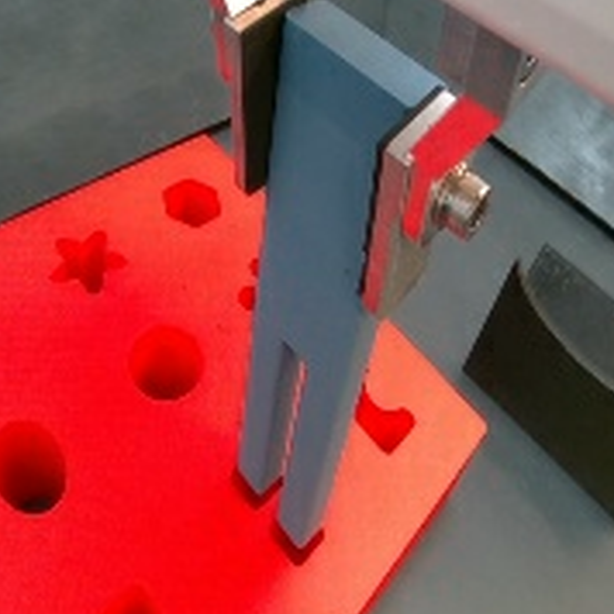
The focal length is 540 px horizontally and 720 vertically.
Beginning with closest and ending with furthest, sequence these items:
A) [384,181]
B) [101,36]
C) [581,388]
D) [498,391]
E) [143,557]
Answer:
[384,181]
[143,557]
[581,388]
[498,391]
[101,36]

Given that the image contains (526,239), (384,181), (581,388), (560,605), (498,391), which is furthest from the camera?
(526,239)

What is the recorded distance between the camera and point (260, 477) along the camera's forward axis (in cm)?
21.7

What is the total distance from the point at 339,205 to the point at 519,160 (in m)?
0.468

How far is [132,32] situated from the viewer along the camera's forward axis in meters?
0.403

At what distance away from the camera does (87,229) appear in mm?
292

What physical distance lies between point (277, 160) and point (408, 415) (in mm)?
157

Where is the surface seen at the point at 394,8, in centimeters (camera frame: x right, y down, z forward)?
(9.9, -25.3, 61.9)

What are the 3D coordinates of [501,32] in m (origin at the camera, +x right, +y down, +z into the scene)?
(0.026, -0.028, 0.074)

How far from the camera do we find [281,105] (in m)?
0.141

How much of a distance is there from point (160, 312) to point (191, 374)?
0.029m

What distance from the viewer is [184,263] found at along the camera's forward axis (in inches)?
11.58

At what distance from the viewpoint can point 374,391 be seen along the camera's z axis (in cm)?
27.5

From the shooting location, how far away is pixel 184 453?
23.3cm

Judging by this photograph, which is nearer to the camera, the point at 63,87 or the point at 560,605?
the point at 560,605

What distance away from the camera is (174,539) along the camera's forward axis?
0.210 m

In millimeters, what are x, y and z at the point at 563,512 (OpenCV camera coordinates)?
(154, 93, 325)

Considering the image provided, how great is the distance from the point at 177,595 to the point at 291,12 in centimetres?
15.7

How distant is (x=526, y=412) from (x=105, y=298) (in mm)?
260

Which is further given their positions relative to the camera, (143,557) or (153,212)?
(153,212)

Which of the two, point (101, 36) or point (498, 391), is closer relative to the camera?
point (498, 391)

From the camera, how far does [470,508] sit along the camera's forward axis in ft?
1.022

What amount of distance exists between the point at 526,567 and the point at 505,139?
34.8 cm
